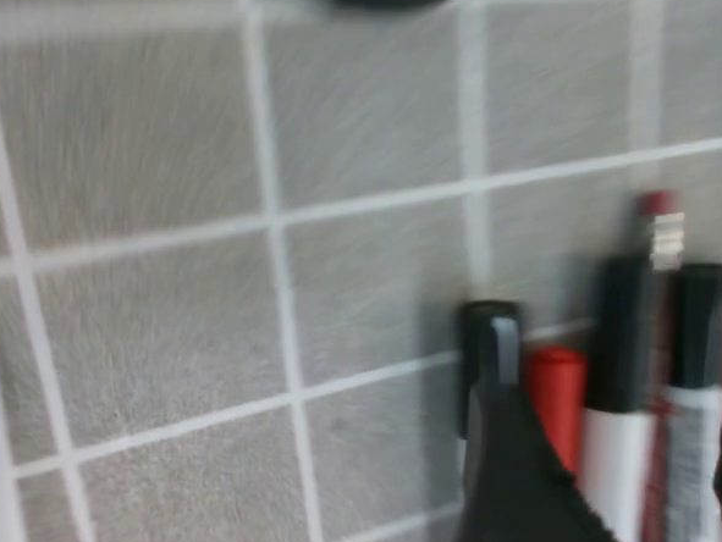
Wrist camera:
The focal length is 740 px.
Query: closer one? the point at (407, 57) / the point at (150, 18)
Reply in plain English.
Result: That's the point at (150, 18).
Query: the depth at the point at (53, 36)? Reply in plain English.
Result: Roughly 0.134 metres.
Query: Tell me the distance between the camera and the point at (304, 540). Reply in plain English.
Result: 0.172 metres or so.
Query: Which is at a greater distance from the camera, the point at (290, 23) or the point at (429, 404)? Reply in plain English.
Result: The point at (429, 404), by depth.
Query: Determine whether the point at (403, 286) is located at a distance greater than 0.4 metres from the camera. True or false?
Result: False.
